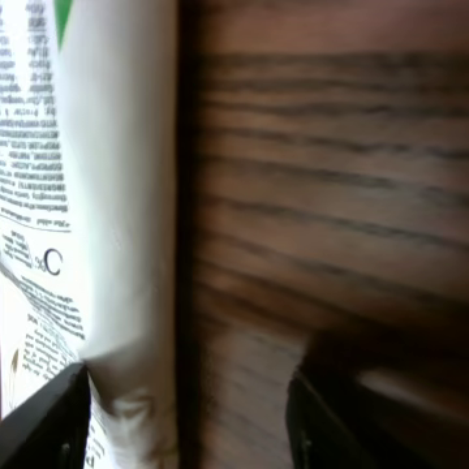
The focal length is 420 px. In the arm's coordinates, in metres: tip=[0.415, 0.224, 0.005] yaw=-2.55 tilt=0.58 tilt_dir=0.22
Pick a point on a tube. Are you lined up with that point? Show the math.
Tube: pixel (57, 65)
Going straight down, the gripper lands at: (217, 360)
Offset right in the image ≈ -0.018 m
Offset up in the image ≈ 0.068 m
Image right, in the arm's axes = (cos(yaw), sin(yaw)) = (cos(-2.55), sin(-2.55)) = (-0.830, -0.558)
Image up, in the arm's axes = (-sin(yaw), cos(yaw)) = (0.558, -0.830)
Move = offset right × image right + offset up × image up = -0.018 × (-0.830, -0.558) + 0.068 × (0.558, -0.830) = (0.053, -0.046) m
Goal = tip + move = (0.415, 0.224) + (0.053, -0.046) = (0.468, 0.178) m
Distance to move = √(0.053² + (-0.046)²) = 0.070 m
Lined up (within 0.02 m)? 0.070 ≥ 0.02, so no
